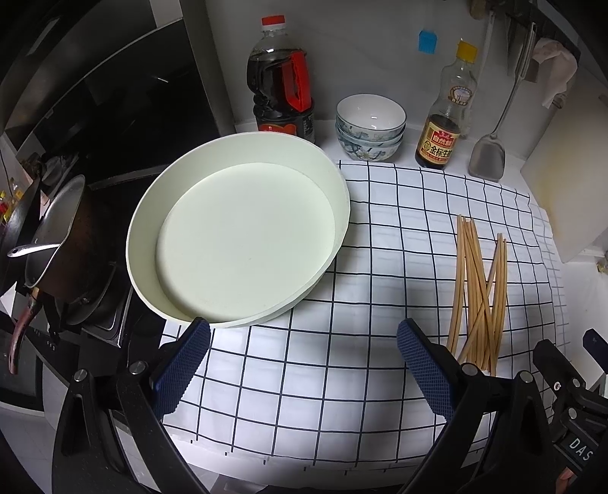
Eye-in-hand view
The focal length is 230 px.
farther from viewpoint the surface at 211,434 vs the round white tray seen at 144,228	The round white tray seen at 144,228
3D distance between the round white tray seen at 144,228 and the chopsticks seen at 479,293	0.487 metres
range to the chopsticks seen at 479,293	0.261 metres
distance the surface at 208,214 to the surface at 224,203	0.030 metres
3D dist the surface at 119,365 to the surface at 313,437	0.298 metres
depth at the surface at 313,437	0.198 metres
